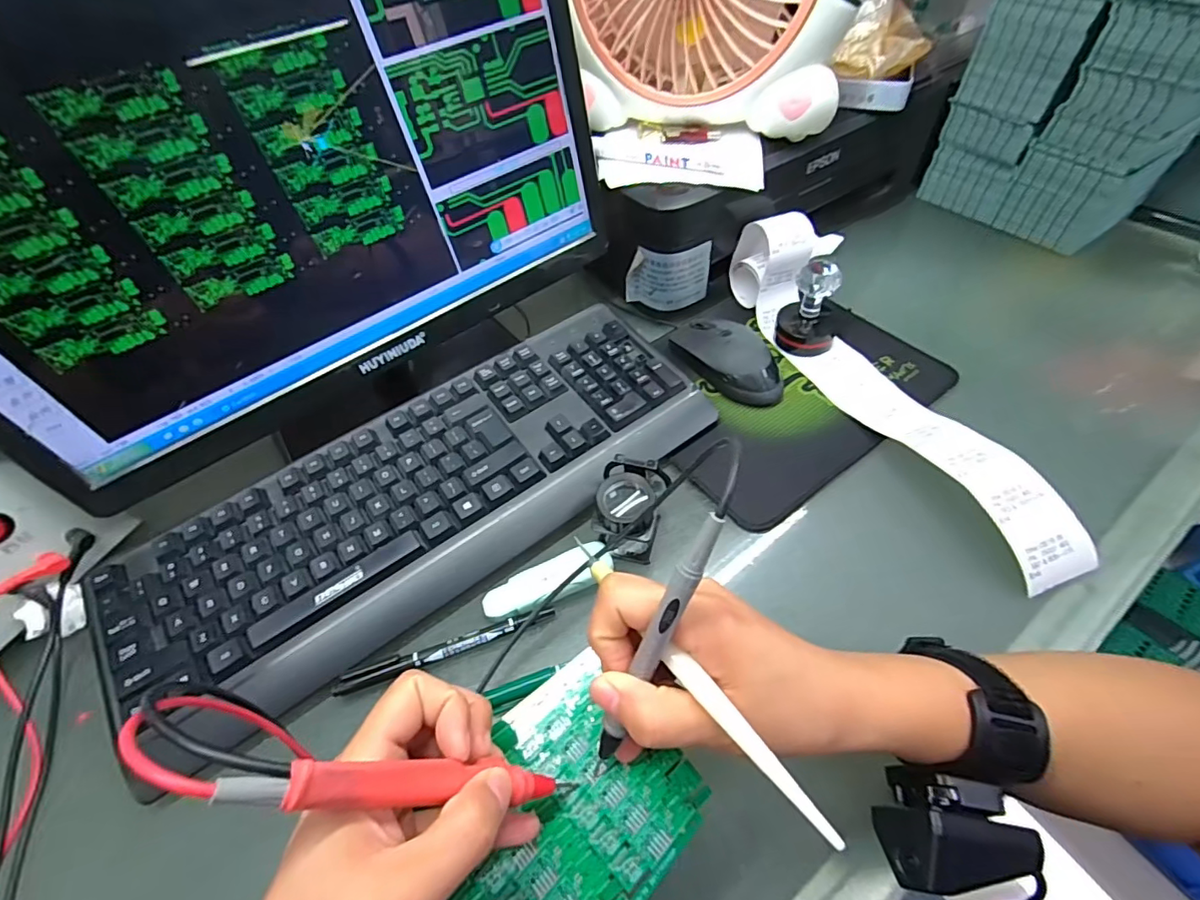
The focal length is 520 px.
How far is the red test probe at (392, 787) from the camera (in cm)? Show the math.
Opposite edges: (211, 790), (577, 785)
Physical size ≈ 13.8 cm
Size in the image = √((577 - 211)² + (790 - 785)²) = 366 px
Distance from the camera = focal length × physical size / size in the image = 520 × 13.8 / 366 = 19.6 cm
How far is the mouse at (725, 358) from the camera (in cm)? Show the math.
Opposite edges: (686, 322), (780, 401)
Physical size ≈ 10.7 cm
Size in the image = √((780 - 686)² + (401 - 322)²) = 123 px
Distance from the camera = focal length × physical size / size in the image = 520 × 10.7 / 123 = 45.2 cm
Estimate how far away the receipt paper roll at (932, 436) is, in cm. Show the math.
Opposite edges: (749, 226), (1056, 587)
Physical size ≈ 37.2 cm
Size in the image = √((1056 - 749)² + (587 - 226)²) = 474 px
Distance from the camera = focal length × physical size / size in the image = 520 × 37.2 / 474 = 40.8 cm
